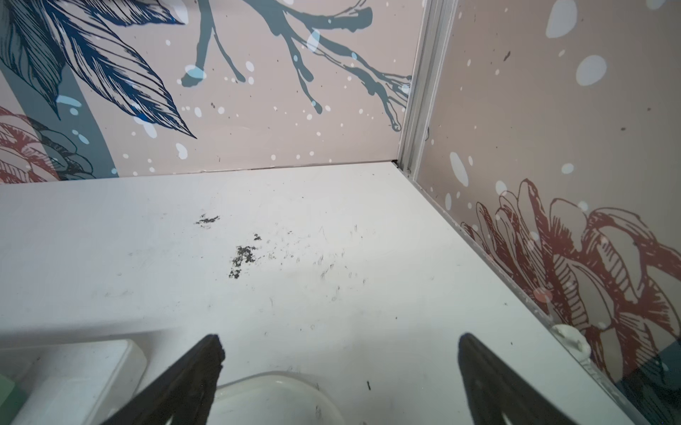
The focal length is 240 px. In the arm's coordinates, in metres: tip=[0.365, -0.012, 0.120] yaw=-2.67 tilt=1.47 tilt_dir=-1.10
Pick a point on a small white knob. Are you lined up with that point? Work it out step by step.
Small white knob: at (569, 336)
Spot straight below the gripper: below the image
Offset right in the image ≈ 0.244 m
Offset up in the image ≈ 0.086 m
Image right, in the arm's axes = (cos(yaw), sin(yaw)) = (cos(-2.67), sin(-2.67)) = (-0.891, -0.454)
Image up, in the arm's axes = (-sin(yaw), cos(yaw)) = (0.454, -0.891)
Move = offset right × image right + offset up × image up = 0.244 × (-0.891, -0.454) + 0.086 × (0.454, -0.891) = (-0.178, -0.187) m
Goal = tip + move = (0.365, -0.012) + (-0.178, -0.187) = (0.187, -0.199) m
Length of the move = √((-0.178)² + (-0.187)²) = 0.258 m
Lined up (within 0.02 m)? 0.258 ≥ 0.02, so no
